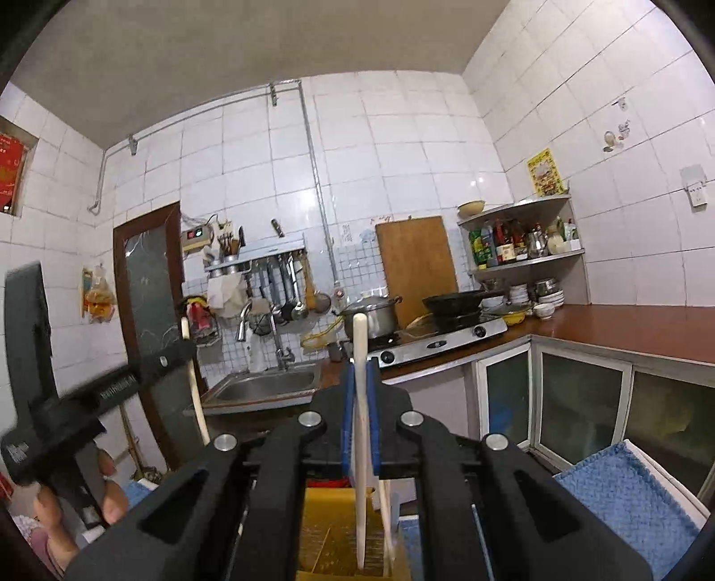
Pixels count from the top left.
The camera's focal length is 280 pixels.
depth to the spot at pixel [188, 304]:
51in.
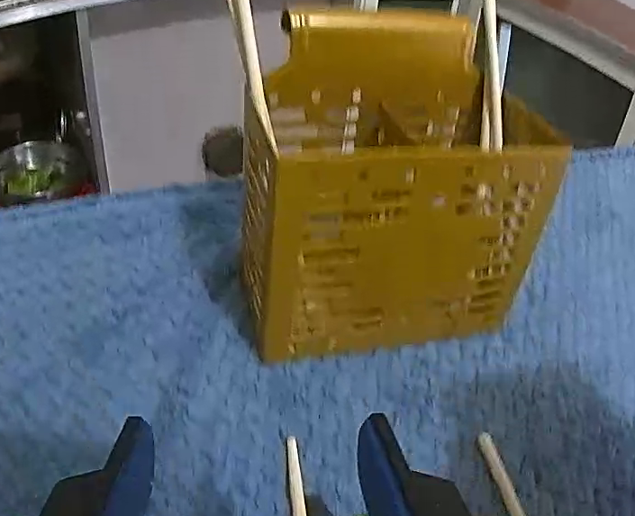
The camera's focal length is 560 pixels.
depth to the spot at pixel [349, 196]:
9in.
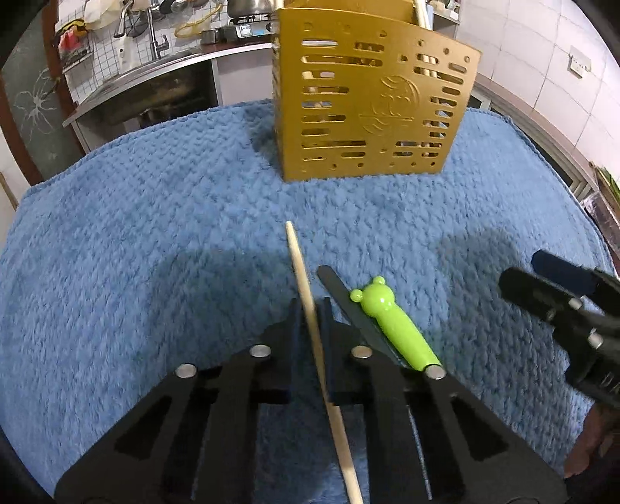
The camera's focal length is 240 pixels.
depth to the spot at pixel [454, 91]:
5in.
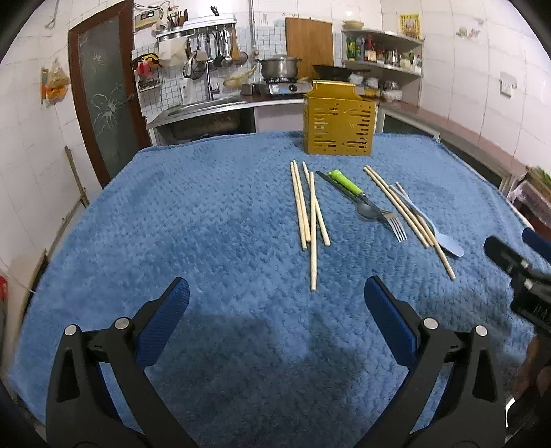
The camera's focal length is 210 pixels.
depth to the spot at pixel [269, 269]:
8in.
